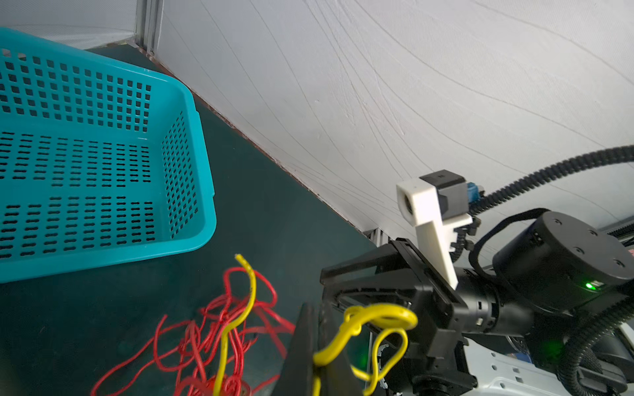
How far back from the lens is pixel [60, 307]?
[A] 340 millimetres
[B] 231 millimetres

B

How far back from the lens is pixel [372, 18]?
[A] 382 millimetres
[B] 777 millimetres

A

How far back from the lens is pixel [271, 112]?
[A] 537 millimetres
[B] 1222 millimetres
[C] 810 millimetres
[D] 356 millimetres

A

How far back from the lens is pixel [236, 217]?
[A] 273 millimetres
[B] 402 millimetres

B

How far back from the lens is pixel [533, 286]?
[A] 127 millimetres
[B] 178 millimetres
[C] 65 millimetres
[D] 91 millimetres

B

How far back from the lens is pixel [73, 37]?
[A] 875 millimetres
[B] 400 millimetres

B

